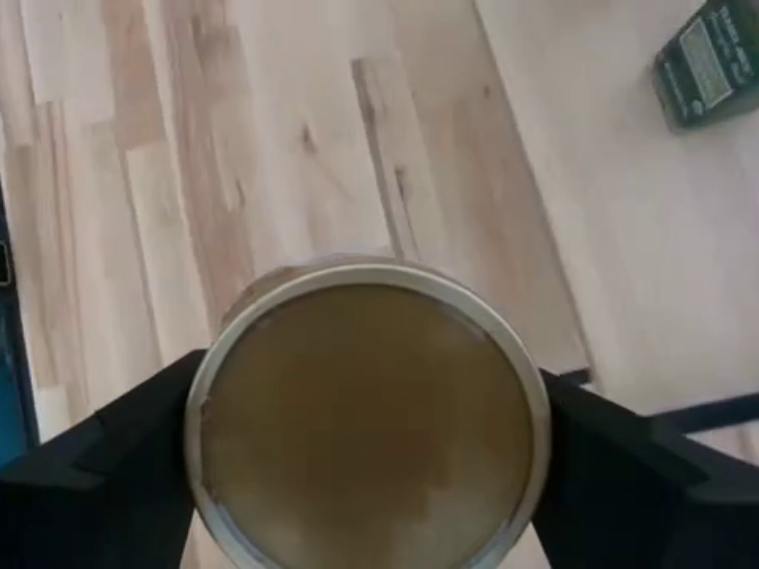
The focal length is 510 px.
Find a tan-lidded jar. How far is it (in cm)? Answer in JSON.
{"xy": [367, 418], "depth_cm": 8.2}
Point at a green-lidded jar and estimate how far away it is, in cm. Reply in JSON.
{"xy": [734, 62], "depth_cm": 19.9}
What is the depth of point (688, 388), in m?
0.25
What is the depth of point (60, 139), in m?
0.50
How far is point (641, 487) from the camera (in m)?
0.07
